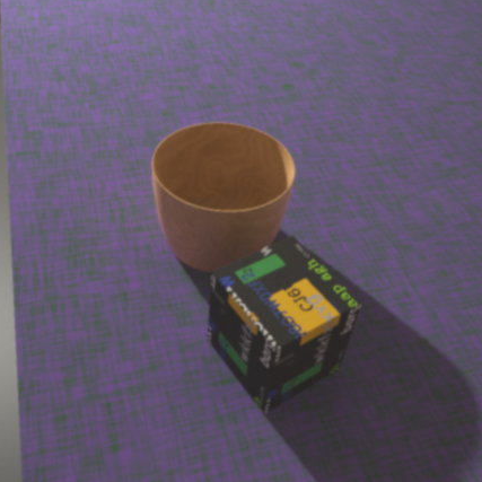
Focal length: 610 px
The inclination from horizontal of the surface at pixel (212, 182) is 77°.
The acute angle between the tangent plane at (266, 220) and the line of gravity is 3°.
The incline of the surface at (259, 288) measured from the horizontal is 0°.
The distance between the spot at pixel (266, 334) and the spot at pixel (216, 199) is 23 cm.
